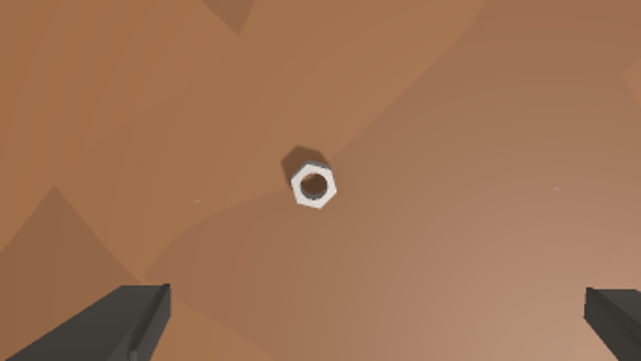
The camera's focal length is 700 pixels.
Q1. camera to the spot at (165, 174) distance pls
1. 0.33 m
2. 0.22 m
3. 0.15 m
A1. 2

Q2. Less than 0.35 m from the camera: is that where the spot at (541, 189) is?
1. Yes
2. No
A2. 1

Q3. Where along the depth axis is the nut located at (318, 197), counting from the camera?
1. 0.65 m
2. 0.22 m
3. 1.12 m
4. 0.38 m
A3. 2

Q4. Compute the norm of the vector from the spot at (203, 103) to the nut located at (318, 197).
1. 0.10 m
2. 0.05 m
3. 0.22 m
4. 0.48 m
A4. 2

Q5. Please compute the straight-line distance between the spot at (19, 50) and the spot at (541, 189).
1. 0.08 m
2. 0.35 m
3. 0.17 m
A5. 3

